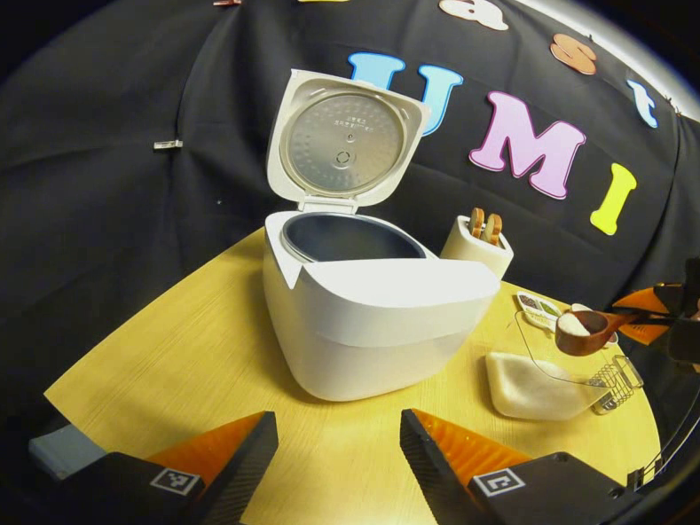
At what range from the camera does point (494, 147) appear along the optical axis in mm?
662

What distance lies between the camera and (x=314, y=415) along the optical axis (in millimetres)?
276

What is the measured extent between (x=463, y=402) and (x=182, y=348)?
15.66 inches

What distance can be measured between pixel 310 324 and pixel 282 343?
4.31 inches

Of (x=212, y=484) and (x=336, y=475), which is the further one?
(x=336, y=475)

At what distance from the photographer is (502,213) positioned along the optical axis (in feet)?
2.373

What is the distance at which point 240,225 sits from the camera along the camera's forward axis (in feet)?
2.878

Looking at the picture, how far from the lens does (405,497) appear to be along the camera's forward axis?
7.36 inches

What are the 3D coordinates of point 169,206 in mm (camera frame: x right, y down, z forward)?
(-584, -225, 777)

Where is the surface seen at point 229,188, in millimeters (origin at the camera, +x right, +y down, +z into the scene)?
(-375, -274, 812)

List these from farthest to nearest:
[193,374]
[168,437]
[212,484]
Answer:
[193,374], [168,437], [212,484]

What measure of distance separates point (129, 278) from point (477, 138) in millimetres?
1128

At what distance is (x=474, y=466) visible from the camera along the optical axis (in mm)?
72

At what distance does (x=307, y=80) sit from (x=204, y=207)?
66.6 centimetres

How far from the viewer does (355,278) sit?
0.735 feet

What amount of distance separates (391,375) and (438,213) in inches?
23.84

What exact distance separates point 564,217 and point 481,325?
51.2 cm

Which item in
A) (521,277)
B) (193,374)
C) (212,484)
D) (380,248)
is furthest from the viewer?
(521,277)

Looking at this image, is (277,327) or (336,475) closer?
(336,475)

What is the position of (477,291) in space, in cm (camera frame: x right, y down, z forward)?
(12.1, 2.8, 24.8)

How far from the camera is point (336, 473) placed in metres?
0.209

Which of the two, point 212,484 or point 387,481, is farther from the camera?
point 387,481

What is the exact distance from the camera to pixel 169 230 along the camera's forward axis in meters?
0.798
